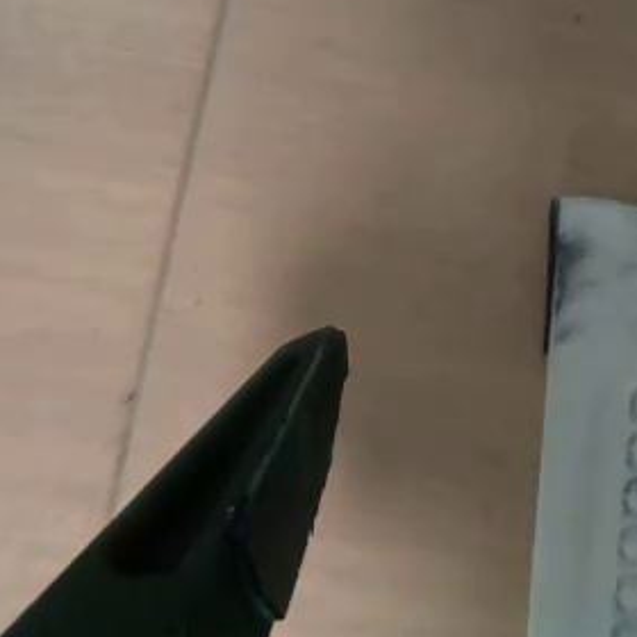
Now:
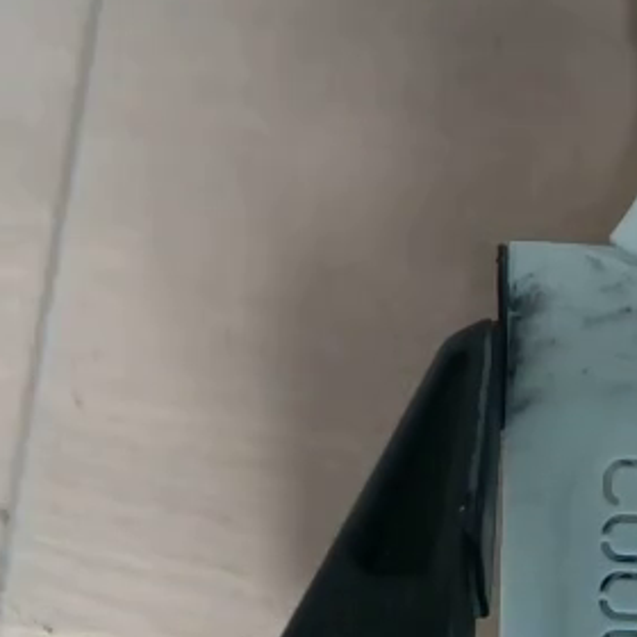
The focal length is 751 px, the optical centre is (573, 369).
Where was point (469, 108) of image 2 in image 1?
[546, 76]
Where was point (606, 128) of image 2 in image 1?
out of view
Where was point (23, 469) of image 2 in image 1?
[148, 359]
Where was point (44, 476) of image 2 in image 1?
[164, 366]
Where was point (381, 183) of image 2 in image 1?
[464, 136]
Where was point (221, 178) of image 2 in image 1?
[328, 123]
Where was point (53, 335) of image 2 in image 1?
[178, 248]
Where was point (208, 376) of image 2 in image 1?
[306, 292]
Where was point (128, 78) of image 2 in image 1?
[254, 32]
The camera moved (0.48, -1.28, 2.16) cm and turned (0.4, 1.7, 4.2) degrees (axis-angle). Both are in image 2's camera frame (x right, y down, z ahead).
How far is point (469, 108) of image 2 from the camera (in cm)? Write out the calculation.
In image 1: (546, 76)
Lens distortion: small
Without the rotation = (546, 76) rotated by (-0.4, -1.7, -4.2) degrees = (503, 85)
Shift in x = 503 - 469 = 34 px
Pixels from centre = 503 - 573 = -70 px
Depth = (focal length * move right - pixels from centre * move ahead) / shift = (751 * 0.48 - (-70) * 2.16) / 34 = (360.48 - (-151.2)) / 34 = 511.68 / 34 = 15.0 cm
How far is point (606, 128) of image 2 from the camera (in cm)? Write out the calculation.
In image 1: out of view, so can't triangulate
Estimated depth ≈ 15.6 cm
